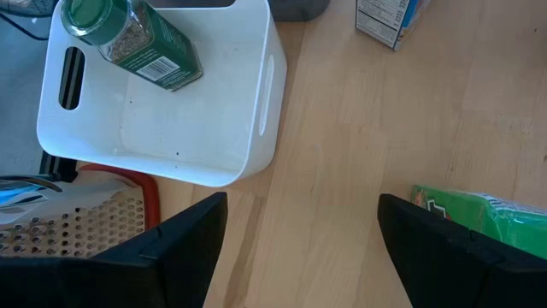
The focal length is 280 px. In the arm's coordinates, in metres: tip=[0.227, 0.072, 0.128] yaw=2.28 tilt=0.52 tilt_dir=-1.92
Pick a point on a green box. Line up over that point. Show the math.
Green box: at (487, 220)
Where the gripper would land: (331, 193)
Gap right in the picture ≈ 0.071 m
Gap up in the picture ≈ -0.007 m
Picture right, in the arm's axes = (cos(yaw), sin(yaw)) = (cos(2.28), sin(2.28)) = (-0.651, 0.759)
Picture up, in the arm's axes = (-sin(yaw), cos(yaw)) = (-0.759, -0.651)
Move = gap right · picture right + gap up · picture up = 0.071 · (-0.651, 0.759) + (-0.007) · (-0.759, -0.651) = (-0.041, 0.058) m
Target = tip + move = (0.227, 0.072) + (-0.041, 0.058) = (0.186, 0.130) m
Length of the move = √((-0.041)² + 0.058²) = 0.071 m
Lined up already (within 0.02 m)? 0.071 ≥ 0.02, so no
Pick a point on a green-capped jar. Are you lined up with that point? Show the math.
Green-capped jar: at (128, 39)
Where the gripper would land: (331, 193)
Gap right in the picture ≈ -0.133 m
Gap up in the picture ≈ 0.112 m
Picture right, in the arm's axes = (cos(yaw), sin(yaw)) = (cos(2.28), sin(2.28)) = (-0.651, 0.759)
Picture up, in the arm's axes = (-sin(yaw), cos(yaw)) = (-0.759, -0.651)
Move = gap right · picture right + gap up · picture up = -0.133 · (-0.651, 0.759) + 0.112 · (-0.759, -0.651) = (0.002, -0.174) m
Target = tip + move = (0.227, 0.072) + (0.002, -0.174) = (0.229, -0.102) m
Length of the move = √(0.002² + (-0.174)²) = 0.174 m
Lined up (within 0.02 m)? 0.174 ≥ 0.02, so no
